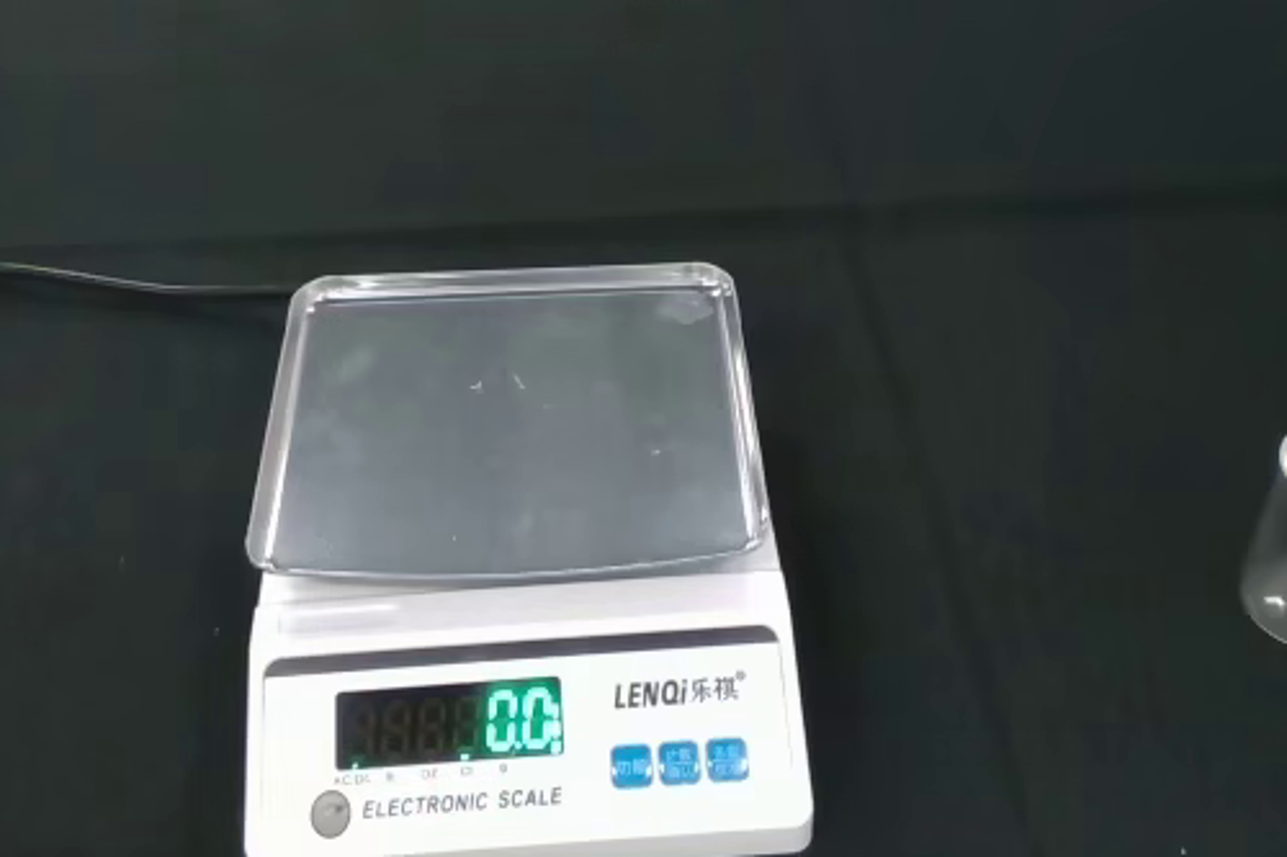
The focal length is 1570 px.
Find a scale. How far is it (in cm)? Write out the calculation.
Location: (518, 580)
Endpoints: (261, 587), (777, 550)
Size in pixels = sqrt((777 - 261)**2 + (587 - 550)**2) = 517 px
Physical size ~ 18.4 cm
Depth = focal length * physical size / size in pixels = 1570 * 18.4 / 517 = 55.9 cm
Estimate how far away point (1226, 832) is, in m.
0.55
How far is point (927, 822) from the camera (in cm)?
54.9
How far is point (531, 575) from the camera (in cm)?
55.3
